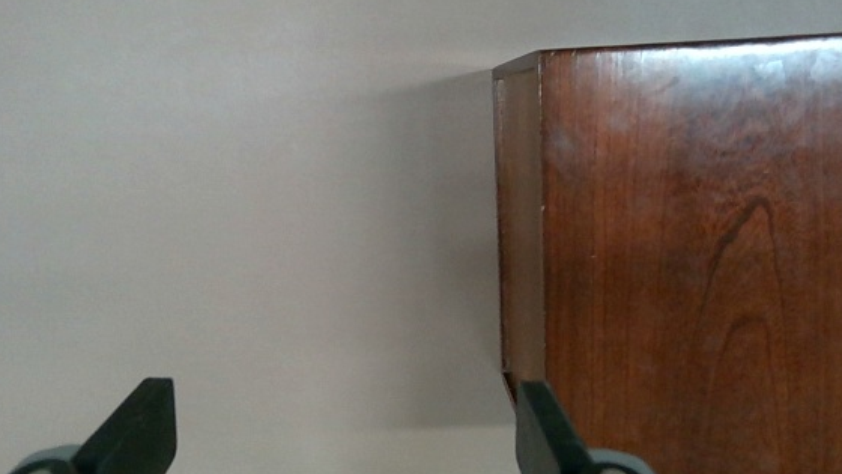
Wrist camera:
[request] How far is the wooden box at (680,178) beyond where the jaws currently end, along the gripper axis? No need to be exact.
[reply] Roughly 260 millimetres
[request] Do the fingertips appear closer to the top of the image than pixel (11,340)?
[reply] No
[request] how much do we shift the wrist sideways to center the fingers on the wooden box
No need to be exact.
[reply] Right by 225 millimetres
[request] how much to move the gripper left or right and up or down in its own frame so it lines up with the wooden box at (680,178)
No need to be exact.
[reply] Right by 225 millimetres, up by 49 millimetres
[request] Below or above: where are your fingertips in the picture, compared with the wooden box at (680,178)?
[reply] Below
